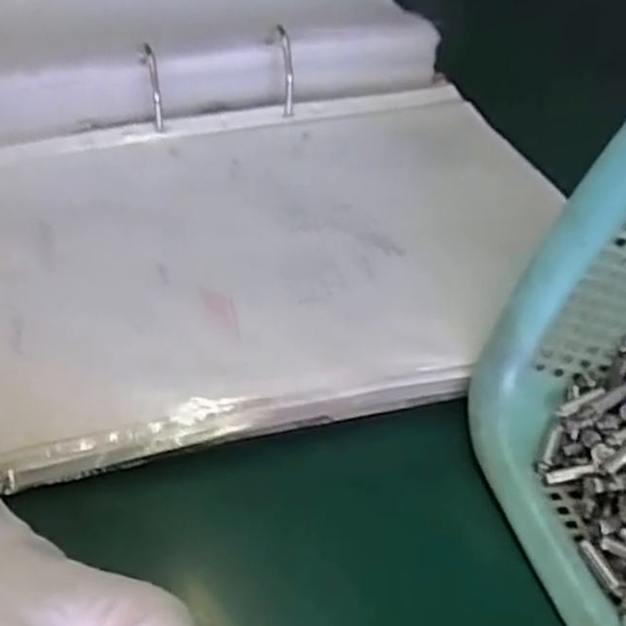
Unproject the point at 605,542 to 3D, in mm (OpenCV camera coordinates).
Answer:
(102, 83, 281)

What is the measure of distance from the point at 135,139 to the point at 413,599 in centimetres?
32.5

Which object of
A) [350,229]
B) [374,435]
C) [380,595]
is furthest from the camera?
[380,595]

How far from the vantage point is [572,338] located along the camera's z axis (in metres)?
0.31

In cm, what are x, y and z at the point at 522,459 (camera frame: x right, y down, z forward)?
(7.9, 5.8, 30.5)

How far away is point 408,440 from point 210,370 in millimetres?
92

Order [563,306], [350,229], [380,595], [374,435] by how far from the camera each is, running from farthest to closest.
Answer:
[380,595]
[350,229]
[374,435]
[563,306]

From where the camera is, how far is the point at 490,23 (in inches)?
43.73

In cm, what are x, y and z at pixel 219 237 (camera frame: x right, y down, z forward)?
(-5.0, -3.8, 39.0)

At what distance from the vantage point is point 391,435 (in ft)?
1.10

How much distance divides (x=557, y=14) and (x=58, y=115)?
0.81 m

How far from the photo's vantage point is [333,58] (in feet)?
1.64

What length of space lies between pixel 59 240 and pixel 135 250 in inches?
1.66

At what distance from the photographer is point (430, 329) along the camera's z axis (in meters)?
0.35

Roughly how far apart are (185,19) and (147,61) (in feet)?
0.31

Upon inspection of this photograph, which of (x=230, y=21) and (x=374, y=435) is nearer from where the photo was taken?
(x=374, y=435)

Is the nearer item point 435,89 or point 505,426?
point 505,426

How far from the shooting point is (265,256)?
37.8 centimetres

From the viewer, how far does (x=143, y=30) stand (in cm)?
48.6

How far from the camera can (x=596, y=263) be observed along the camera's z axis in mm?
297

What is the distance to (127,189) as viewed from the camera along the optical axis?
0.42m

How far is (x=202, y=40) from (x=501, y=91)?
31.99 inches

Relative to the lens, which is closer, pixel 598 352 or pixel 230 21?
pixel 598 352
